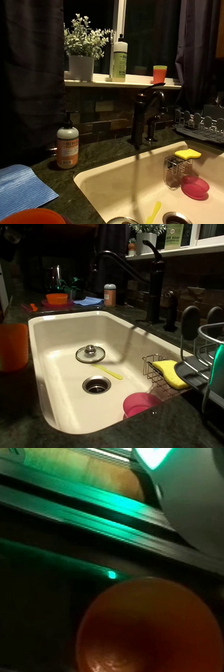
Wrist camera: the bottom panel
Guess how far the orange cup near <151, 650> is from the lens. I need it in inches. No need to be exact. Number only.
14
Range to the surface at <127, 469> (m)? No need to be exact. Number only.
0.49
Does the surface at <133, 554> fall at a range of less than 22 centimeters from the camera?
No
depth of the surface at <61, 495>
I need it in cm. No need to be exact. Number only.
44
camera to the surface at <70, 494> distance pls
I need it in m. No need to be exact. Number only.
0.44
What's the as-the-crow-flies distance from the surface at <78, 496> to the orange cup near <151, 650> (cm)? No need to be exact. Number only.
14
